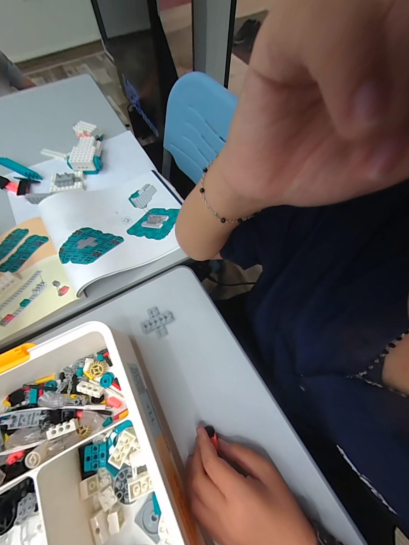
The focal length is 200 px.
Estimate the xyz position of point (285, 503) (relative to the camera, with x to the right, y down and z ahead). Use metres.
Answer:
(0.077, 0.223, 0.183)

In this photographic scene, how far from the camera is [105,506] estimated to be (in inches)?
7.52

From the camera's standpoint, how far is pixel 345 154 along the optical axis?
0.336 feet

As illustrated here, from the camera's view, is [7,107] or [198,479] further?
[7,107]

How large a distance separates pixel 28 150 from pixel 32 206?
52.4 centimetres

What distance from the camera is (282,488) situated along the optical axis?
19.4cm

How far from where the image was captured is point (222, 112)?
20.50 inches

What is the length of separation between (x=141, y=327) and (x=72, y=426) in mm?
137

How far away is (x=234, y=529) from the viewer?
16.6 cm

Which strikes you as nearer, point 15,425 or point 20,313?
point 15,425

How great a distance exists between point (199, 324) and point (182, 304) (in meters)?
0.040

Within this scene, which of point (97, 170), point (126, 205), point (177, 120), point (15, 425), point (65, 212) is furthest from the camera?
point (177, 120)

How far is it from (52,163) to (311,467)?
2.312 feet

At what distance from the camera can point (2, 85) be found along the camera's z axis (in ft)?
3.794

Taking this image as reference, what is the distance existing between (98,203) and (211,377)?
14.49 inches

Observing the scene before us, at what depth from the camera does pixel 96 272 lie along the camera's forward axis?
11.77 inches

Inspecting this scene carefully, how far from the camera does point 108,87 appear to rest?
6.746ft

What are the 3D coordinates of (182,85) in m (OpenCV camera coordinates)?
(-0.061, -0.491, 0.586)

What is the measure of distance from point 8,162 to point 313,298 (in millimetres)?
642

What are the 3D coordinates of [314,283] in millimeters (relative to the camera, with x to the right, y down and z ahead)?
(110, 13, 212)

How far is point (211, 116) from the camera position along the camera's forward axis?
54.5 cm

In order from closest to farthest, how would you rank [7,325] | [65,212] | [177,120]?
[7,325] → [65,212] → [177,120]

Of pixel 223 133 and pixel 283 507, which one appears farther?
pixel 223 133
